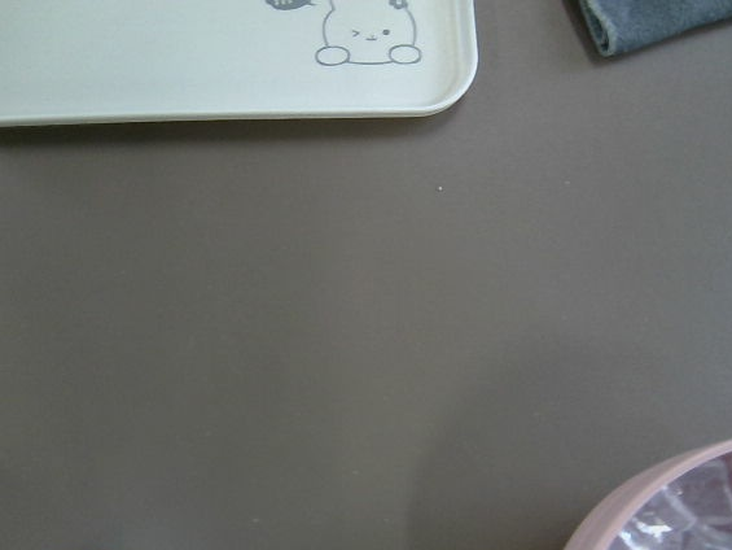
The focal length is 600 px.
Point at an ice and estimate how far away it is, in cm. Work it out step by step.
Position in the image: (702, 487)
Endpoints: (687, 508), (730, 486)
Size in pixels = √((730 - 687)² + (508 - 486)²) = 48 px
Actual size ≈ 2.0 cm
Distance = focal length × actual size / size in pixels = 600 × 2.0 / 48 = 25.0 cm
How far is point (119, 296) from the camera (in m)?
0.317
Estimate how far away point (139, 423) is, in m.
0.306
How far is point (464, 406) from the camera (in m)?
0.312
